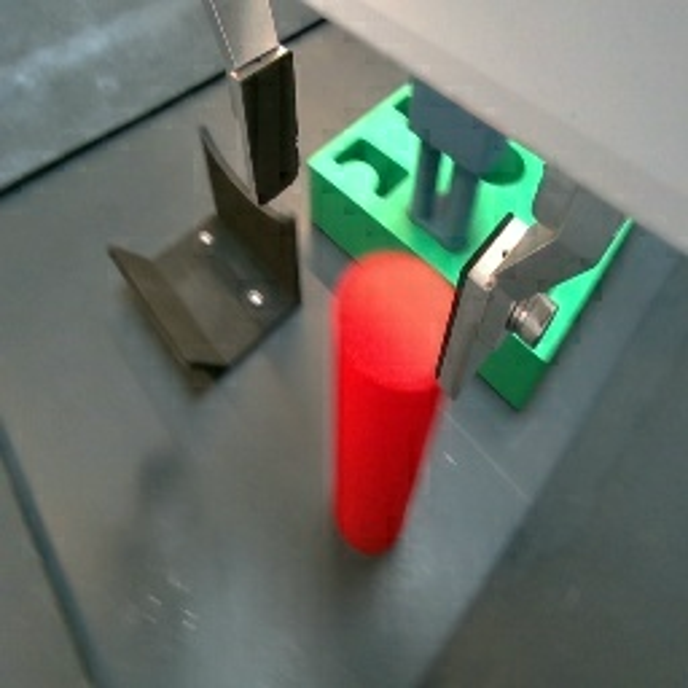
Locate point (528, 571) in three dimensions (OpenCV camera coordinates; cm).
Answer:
(10.9, 9.7, 23.6)

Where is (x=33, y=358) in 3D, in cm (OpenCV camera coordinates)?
(-24.3, 0.9, 33.4)

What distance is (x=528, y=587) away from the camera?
0.230m

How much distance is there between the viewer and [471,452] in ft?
0.975

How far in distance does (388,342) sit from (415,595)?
0.510 feet

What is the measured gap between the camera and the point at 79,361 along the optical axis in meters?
0.332

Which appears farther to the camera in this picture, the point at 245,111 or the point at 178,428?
the point at 178,428

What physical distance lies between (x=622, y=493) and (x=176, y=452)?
0.284 metres

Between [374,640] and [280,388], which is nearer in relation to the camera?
[374,640]

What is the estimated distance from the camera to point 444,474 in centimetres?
29.0

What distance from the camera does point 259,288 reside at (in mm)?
358

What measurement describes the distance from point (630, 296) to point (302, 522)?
0.316 meters

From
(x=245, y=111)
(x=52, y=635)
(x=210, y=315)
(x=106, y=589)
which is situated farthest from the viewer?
(x=210, y=315)

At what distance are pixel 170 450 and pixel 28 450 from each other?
0.338 feet

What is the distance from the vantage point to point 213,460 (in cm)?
29.4

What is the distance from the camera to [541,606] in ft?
0.712

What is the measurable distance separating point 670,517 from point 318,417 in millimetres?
210

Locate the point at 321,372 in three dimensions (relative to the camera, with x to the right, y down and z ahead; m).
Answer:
(-0.012, 0.017, 0.328)

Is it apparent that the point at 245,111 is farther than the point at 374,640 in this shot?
No

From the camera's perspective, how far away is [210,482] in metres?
0.287

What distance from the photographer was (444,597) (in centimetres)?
25.4

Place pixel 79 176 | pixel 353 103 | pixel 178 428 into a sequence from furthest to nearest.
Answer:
1. pixel 353 103
2. pixel 79 176
3. pixel 178 428

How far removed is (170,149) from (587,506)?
458 mm
